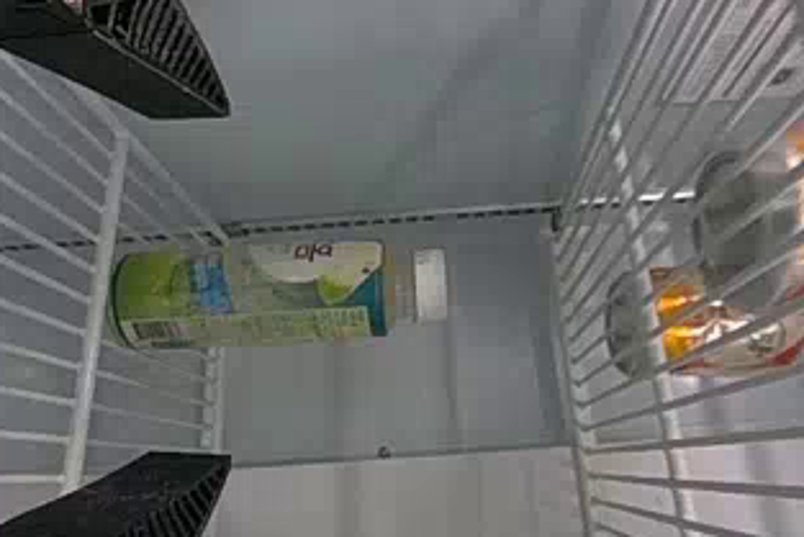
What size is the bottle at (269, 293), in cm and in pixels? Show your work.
Actual size ≈ 17.4 cm
Endpoints: (110, 301), (444, 286)
Size in pixels = √((444 - 110)² + (301 - 286)²) = 334 px
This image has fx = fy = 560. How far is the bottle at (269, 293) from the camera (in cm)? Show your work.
Distance from the camera = focal length · actual size / size in pixels = 560 · 17.4 / 334 = 29.2 cm
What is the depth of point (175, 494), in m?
0.149
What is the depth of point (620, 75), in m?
0.292
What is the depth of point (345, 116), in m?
0.333
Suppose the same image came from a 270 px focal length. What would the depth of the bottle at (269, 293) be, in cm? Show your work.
Distance from the camera = focal length · actual size / size in pixels = 270 · 17.4 / 334 = 14.1 cm
